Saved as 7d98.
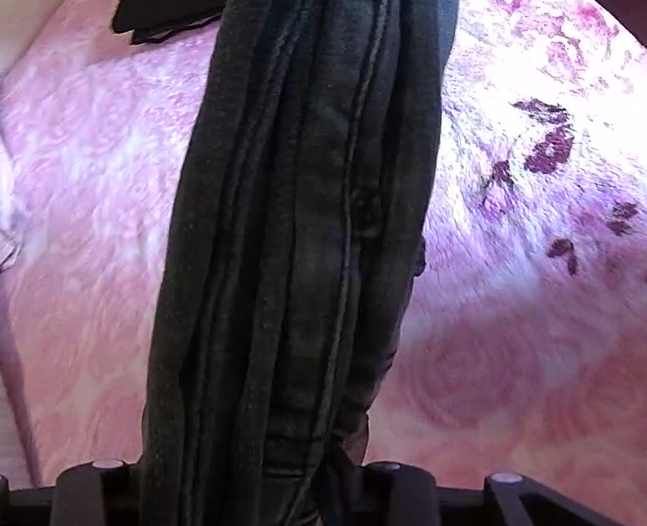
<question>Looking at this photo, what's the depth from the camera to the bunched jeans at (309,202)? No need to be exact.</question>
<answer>9 centimetres.</answer>
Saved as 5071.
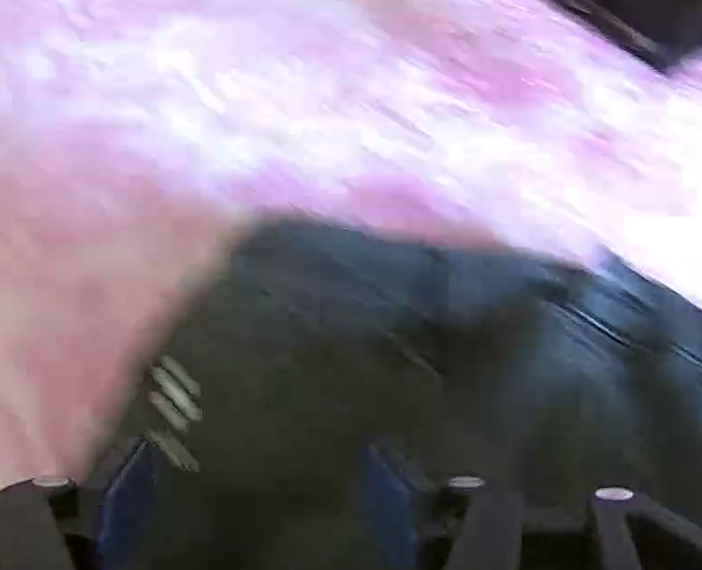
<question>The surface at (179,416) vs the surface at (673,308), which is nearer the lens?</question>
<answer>The surface at (179,416).</answer>
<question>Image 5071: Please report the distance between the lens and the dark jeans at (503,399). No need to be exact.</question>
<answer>25 centimetres.</answer>
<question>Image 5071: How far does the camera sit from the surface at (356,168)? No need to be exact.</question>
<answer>32 centimetres.</answer>
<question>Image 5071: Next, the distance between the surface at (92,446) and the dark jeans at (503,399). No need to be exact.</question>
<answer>16 centimetres.</answer>
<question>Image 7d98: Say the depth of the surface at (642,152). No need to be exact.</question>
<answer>36 centimetres.</answer>
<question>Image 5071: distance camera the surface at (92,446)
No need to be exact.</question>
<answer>23 centimetres.</answer>
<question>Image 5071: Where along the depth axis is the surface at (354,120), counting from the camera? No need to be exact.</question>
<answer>34 centimetres.</answer>
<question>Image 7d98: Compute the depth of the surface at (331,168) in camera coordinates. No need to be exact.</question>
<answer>9 centimetres.</answer>
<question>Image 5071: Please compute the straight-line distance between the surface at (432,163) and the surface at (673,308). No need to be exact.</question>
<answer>14 centimetres.</answer>
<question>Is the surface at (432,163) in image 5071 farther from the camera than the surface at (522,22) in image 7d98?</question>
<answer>No.</answer>
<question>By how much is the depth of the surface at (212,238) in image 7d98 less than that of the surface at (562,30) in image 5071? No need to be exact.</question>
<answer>32 centimetres.</answer>
